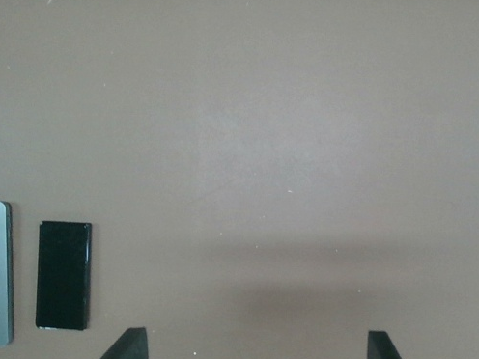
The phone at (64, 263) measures 8 cm across.
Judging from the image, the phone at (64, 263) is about 16 cm long.
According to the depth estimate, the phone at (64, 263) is 54 cm from the camera.
